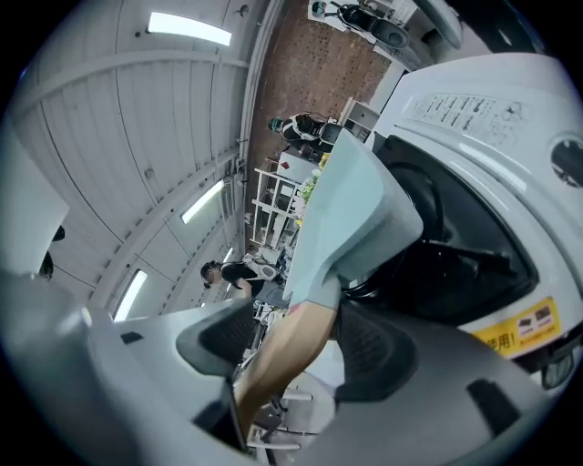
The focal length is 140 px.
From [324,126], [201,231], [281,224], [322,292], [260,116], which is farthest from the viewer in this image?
[281,224]

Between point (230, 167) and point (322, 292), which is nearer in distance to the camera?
point (322, 292)

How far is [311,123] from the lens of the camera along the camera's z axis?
5.222ft

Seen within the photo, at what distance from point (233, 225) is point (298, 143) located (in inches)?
139.66

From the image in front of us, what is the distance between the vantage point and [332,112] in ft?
7.359

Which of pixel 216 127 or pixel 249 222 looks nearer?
pixel 216 127

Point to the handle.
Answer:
[287, 350]

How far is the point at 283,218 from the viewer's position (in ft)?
12.786

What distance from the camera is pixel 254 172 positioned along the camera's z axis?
3.638 metres

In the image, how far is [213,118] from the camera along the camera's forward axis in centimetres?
202.1

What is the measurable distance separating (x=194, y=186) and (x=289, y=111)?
98.62 inches

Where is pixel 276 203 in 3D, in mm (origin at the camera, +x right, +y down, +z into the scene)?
(-508, -794, 3620)

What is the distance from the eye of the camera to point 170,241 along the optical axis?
2189 millimetres

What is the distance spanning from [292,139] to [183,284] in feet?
12.556

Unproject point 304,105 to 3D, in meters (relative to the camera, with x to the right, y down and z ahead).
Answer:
(0.190, -2.662, 2.258)

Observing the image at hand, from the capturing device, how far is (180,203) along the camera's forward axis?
7.161ft

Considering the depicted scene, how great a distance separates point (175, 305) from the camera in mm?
2499

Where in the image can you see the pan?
(350, 210)

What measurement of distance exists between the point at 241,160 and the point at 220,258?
129.96 inches
